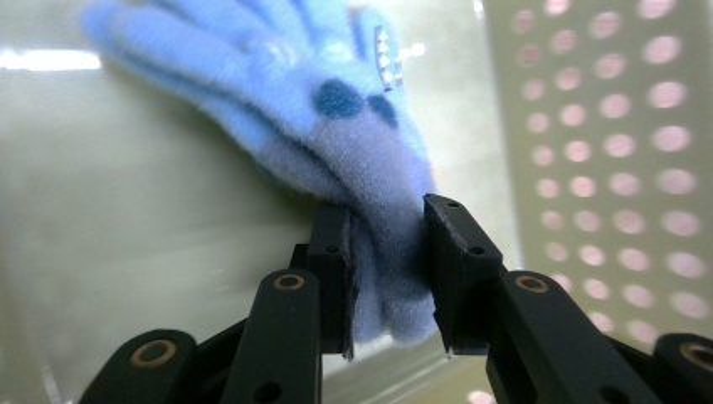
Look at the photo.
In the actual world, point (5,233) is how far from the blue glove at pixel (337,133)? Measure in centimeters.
About 9.6 cm

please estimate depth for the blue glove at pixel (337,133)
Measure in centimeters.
About 8.5 cm

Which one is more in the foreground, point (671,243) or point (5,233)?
Point (5,233)

